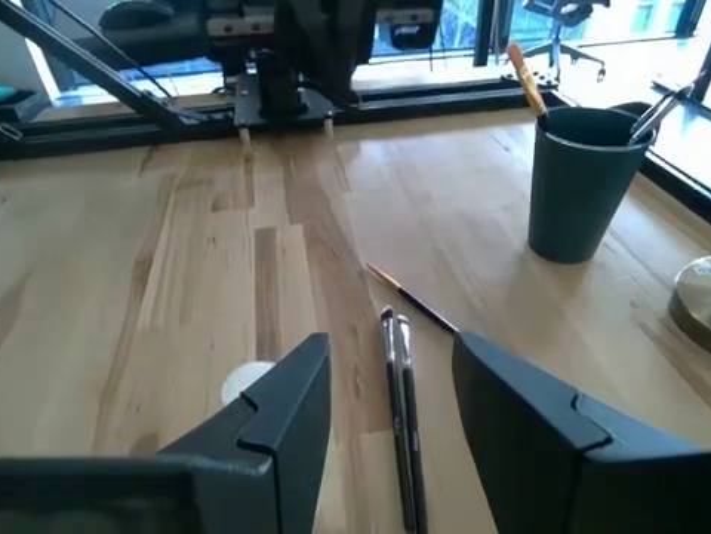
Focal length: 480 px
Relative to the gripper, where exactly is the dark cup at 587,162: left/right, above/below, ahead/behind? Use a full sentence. To bring the fingertips to the dark cup at 587,162, the gripper must move 14.8 centimeters to the right, 0.8 centimeters up and 23.6 centimeters forward.
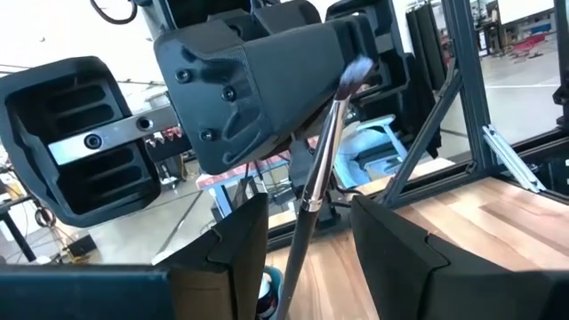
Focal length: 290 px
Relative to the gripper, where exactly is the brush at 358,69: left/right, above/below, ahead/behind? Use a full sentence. To bring the fingertips to the brush at 358,69, the gripper must move 0.8 centimeters to the right, 5.2 centimeters up and 2.0 centimeters back.
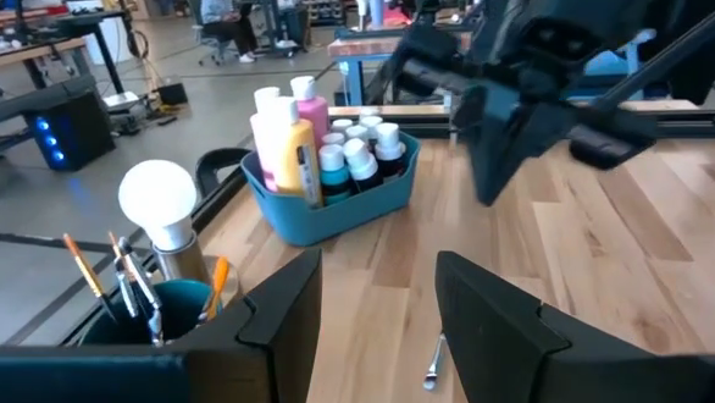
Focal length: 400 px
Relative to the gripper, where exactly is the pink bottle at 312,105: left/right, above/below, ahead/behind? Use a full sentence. To bring the fingertips to the pink bottle at 312,105, the gripper must move 5.0 centimeters to the left, 0.8 centimeters up and 37.4 centimeters forward.
